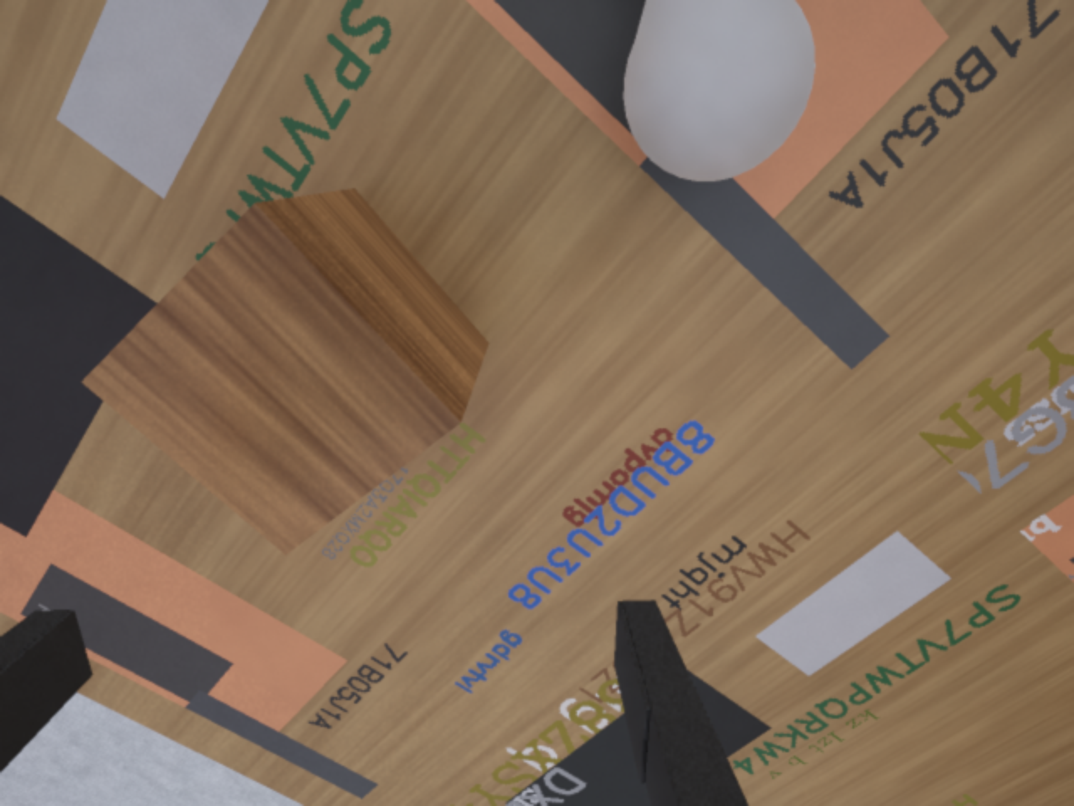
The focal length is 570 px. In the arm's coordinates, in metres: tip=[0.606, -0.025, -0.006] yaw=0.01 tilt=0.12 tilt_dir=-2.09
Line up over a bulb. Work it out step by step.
Bulb: pixel (717, 83)
Where the gripper would land: (442, 426)
Offset right in the picture ≈ 0.056 m
Offset up in the picture ≈ 0.081 m
Picture right, in the arm's axes = (cos(yaw), sin(yaw)) = (cos(0.01), sin(0.01)) = (1.000, 0.010)
Picture up, in the arm's axes = (-sin(yaw), cos(yaw)) = (-0.010, 1.000)
Move = offset right × picture right + offset up × picture up = 0.056 × (1.000, 0.010) + 0.081 × (-0.010, 1.000) = (0.055, 0.082) m
Goal = tip + move = (0.606, -0.025) + (0.055, 0.082) = (0.661, 0.057) m
Length of the move = √(0.055² + 0.082²) = 0.099 m
Lined up before the move (within 0.02 m)? 0.099 ≥ 0.02, so no
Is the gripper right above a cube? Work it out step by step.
Cube: pixel (297, 363)
Where the gripper would land: (442, 426)
Offset right in the picture ≈ -0.015 m
Offset up in the picture ≈ 0.035 m
Picture right, in the arm's axes = (cos(yaw), sin(yaw)) = (cos(0.01), sin(0.01)) = (1.000, 0.010)
Picture up, in the arm's axes = (-sin(yaw), cos(yaw)) = (-0.010, 1.000)
Move = offset right × picture right + offset up × picture up = -0.015 × (1.000, 0.010) + 0.035 × (-0.010, 1.000) = (-0.015, 0.035) m
Goal = tip + move = (0.606, -0.025) + (-0.015, 0.035) = (0.591, 0.010) m
Length of the move = √((-0.015)² + 0.035²) = 0.038 m
Lined up (within 0.02 m)? 0.038 ≥ 0.02, so no
